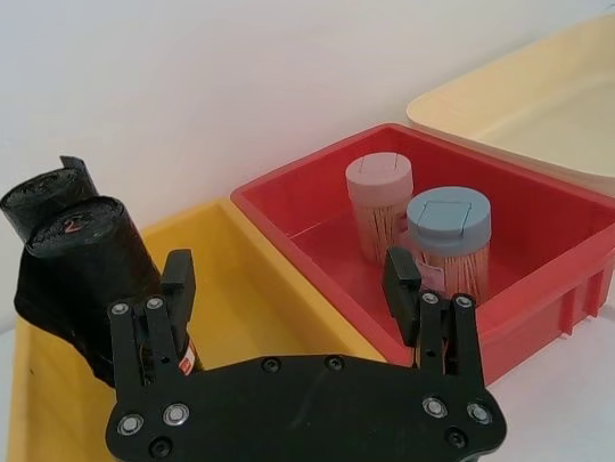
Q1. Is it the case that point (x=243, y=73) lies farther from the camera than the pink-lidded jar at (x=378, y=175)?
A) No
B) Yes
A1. B

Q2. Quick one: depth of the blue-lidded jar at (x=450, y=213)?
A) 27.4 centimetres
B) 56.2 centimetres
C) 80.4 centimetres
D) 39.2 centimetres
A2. A

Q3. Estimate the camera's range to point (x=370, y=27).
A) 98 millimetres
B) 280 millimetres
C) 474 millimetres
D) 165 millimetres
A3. C

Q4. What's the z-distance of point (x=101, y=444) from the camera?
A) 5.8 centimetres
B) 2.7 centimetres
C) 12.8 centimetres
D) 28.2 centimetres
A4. D

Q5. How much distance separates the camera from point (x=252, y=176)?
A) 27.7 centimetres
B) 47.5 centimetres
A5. B

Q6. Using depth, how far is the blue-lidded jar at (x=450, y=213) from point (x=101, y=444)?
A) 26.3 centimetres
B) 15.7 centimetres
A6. A

